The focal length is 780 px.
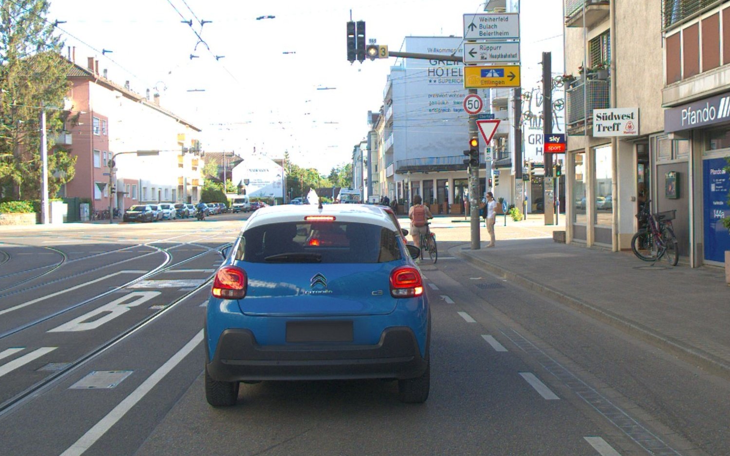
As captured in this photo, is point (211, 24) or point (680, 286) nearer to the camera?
point (680, 286)

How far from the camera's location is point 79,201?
66.6 m

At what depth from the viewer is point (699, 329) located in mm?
8263

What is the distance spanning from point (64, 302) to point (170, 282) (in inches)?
112

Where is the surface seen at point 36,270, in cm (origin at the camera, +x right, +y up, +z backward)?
(-739, -91, -1813)

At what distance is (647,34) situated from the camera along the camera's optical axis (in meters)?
16.7

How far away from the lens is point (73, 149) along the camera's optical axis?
69.7m

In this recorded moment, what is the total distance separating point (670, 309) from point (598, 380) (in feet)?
10.8

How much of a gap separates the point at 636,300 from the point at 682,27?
575cm

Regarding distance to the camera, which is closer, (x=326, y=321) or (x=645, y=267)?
(x=326, y=321)

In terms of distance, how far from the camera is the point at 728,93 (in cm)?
1227

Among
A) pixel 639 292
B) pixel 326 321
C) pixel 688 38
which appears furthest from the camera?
pixel 688 38

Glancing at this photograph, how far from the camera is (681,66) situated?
543 inches

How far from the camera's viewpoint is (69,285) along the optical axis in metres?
14.6

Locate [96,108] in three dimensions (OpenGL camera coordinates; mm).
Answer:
(-23874, 10165, -70967)

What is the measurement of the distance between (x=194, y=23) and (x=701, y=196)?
37.9 feet

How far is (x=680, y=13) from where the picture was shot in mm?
13912

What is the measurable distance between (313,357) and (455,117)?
69.7 metres

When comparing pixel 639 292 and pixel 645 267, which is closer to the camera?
pixel 639 292

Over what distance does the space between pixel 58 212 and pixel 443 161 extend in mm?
33658

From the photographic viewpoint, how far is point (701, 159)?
14440 millimetres

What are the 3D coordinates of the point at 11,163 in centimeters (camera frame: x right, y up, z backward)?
(-2774, 483, -6294)

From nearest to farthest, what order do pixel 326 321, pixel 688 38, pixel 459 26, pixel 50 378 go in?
1. pixel 326 321
2. pixel 50 378
3. pixel 688 38
4. pixel 459 26
